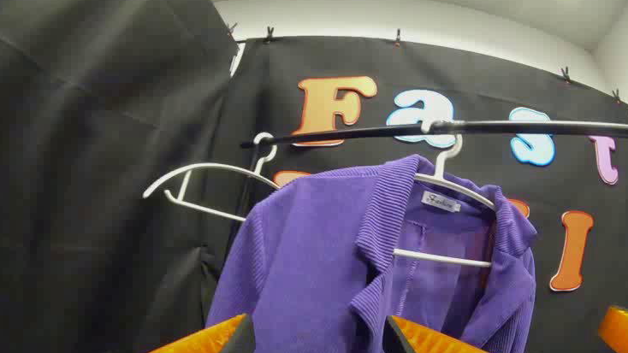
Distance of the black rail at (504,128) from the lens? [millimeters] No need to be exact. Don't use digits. Two hundred fifty-five millimetres
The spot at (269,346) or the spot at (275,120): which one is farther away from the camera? The spot at (275,120)
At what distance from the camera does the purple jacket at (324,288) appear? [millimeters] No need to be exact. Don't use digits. Two hundred twenty-eight millimetres
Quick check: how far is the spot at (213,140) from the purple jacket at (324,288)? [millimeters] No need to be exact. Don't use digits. Eight hundred fifty-nine millimetres
